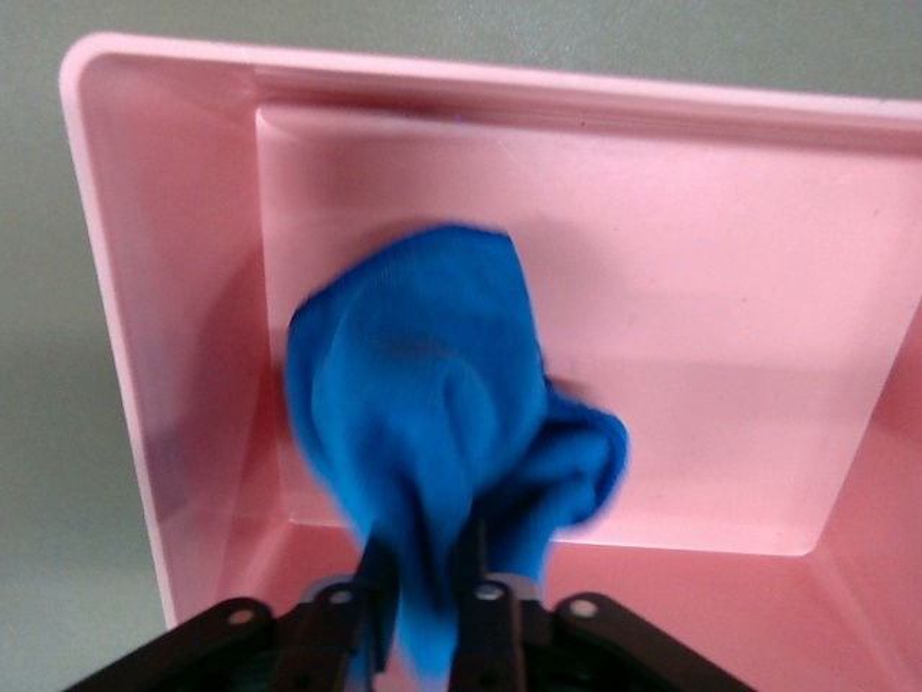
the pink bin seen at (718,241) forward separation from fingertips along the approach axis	8.4 centimeters
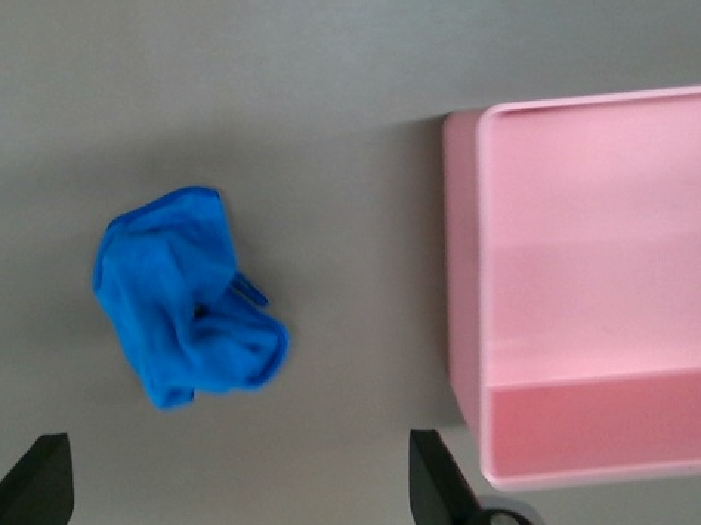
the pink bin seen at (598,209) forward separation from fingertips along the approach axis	25.8 centimeters
